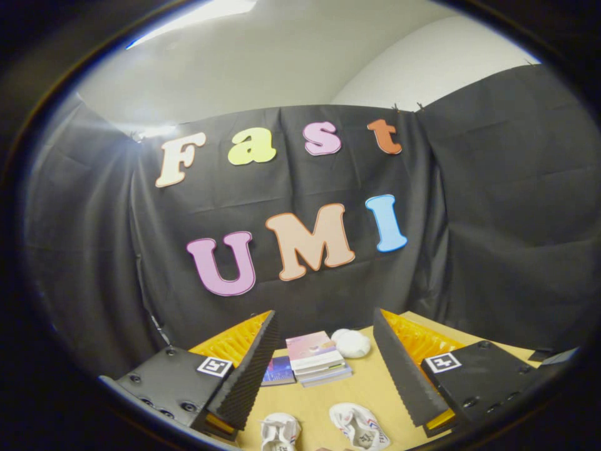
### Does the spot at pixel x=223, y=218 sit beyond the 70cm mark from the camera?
yep

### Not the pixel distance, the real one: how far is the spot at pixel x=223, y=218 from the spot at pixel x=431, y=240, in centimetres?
106.1cm

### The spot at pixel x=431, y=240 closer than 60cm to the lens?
nope

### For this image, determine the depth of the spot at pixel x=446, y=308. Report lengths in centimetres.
86.4cm

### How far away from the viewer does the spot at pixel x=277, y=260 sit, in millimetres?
913mm

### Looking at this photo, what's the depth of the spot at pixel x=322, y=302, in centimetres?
89.4cm

